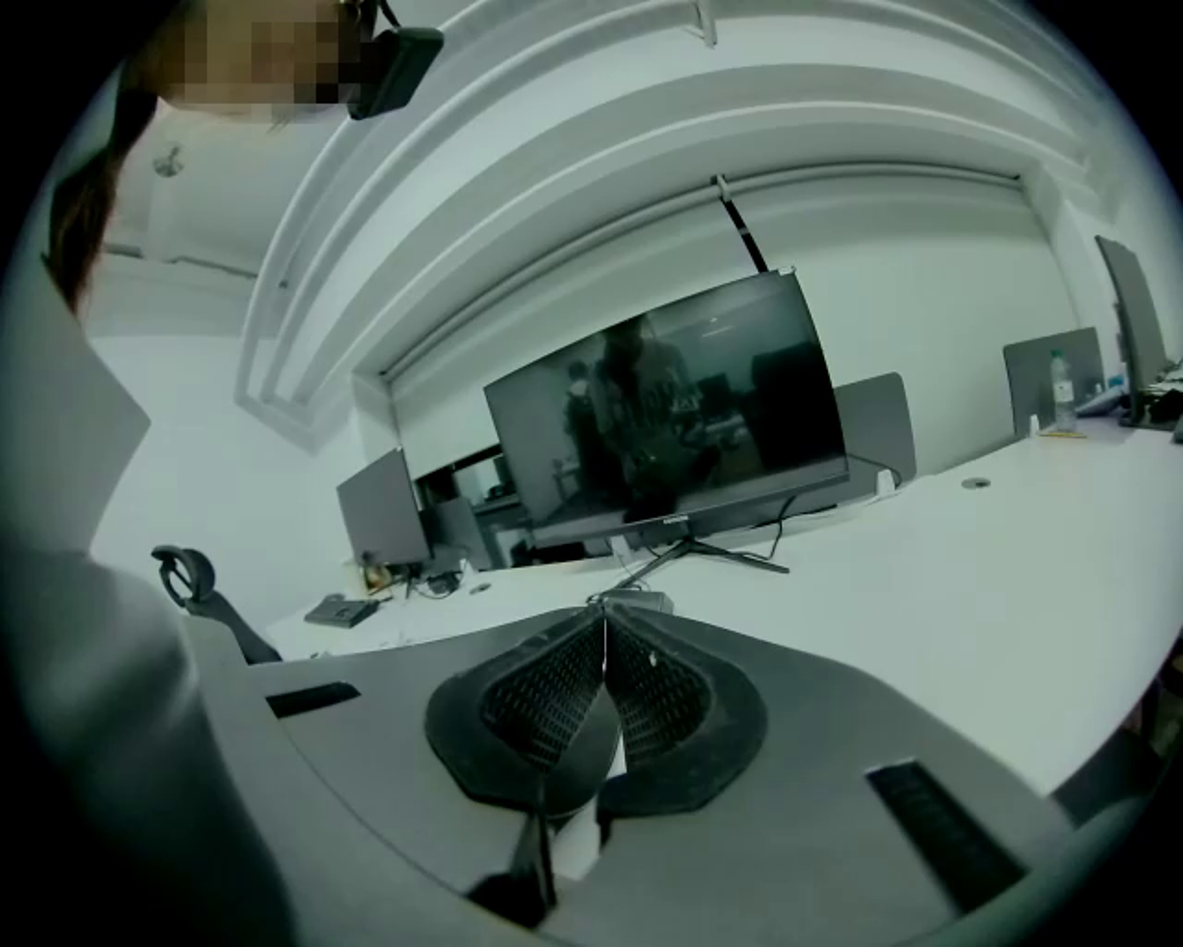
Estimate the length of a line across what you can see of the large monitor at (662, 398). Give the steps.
Real span ≈ 36.3 cm
Endpoints: (633, 318), (707, 522)
Apparent span = √((707 - 633)² + (522 - 318)²) = 217 px
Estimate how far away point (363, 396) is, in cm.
108.6
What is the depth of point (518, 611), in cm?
51.8
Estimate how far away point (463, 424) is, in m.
1.086
